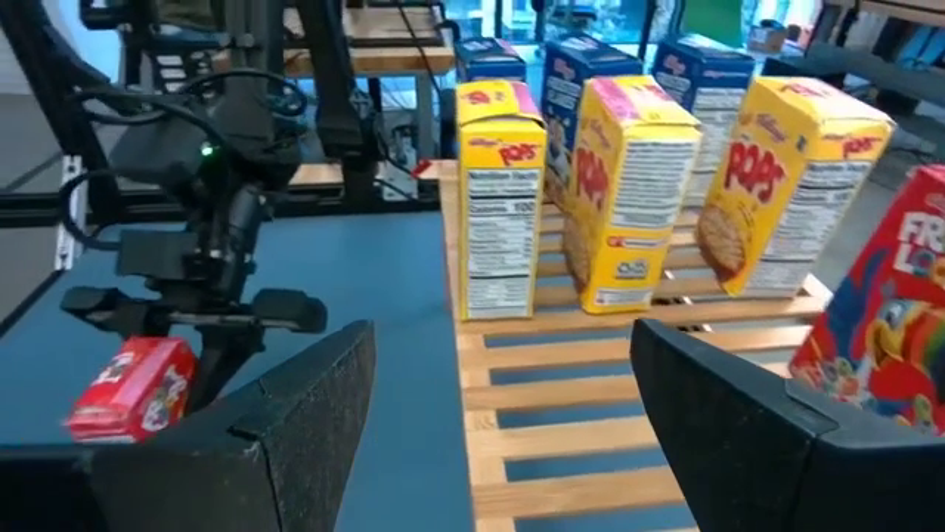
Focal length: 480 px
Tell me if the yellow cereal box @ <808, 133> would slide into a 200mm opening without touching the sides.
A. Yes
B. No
A. Yes
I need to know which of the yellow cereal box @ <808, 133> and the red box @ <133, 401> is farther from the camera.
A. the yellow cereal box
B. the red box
B. the red box
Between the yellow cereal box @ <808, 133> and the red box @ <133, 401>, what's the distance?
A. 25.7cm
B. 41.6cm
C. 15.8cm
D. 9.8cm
B. 41.6cm
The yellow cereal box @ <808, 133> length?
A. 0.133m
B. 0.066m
A. 0.133m
